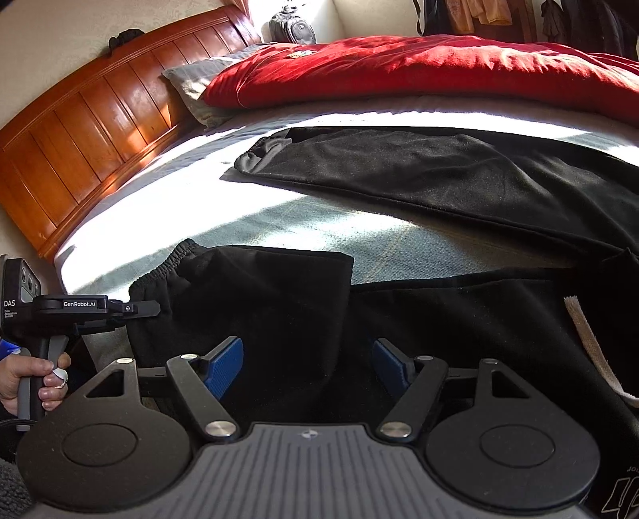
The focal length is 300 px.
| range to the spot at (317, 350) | 190 millimetres |
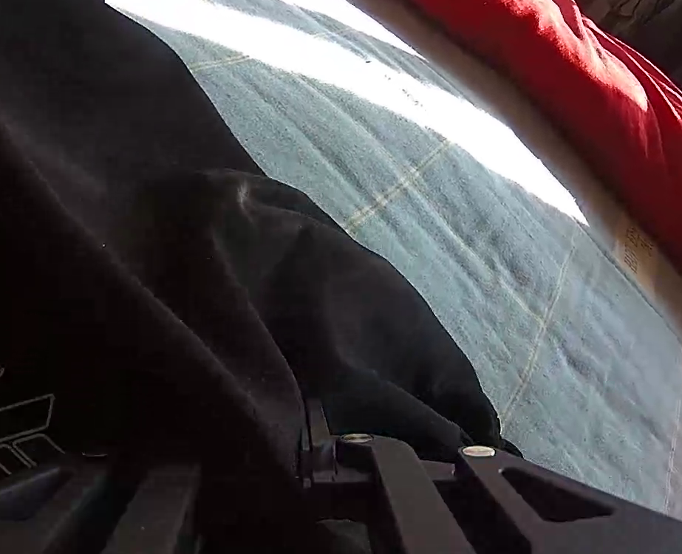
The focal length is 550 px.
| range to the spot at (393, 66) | 526 millimetres |
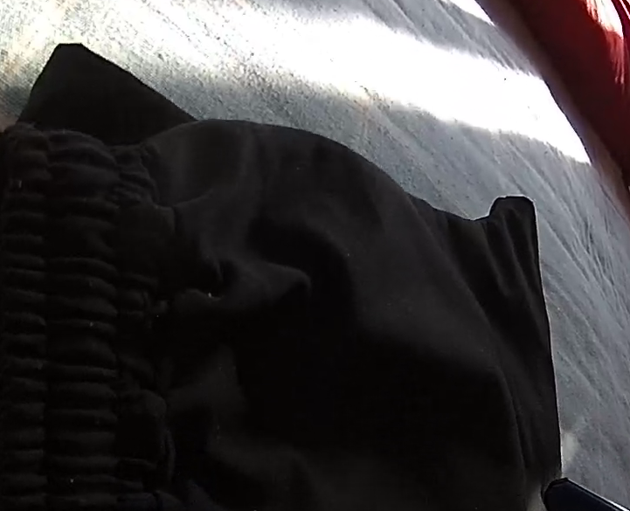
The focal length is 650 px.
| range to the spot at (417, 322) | 227 millimetres |
